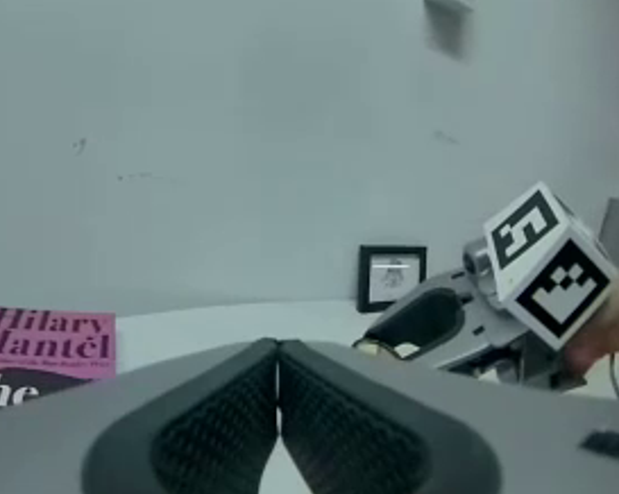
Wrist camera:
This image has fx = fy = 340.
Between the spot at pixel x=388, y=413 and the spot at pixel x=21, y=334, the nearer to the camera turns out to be the spot at pixel x=388, y=413.
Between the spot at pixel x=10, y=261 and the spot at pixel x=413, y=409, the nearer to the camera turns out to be the spot at pixel x=413, y=409.
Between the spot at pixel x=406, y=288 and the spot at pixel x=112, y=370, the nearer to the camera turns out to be the spot at pixel x=112, y=370.
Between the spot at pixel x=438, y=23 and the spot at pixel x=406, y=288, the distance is 48.0 cm.
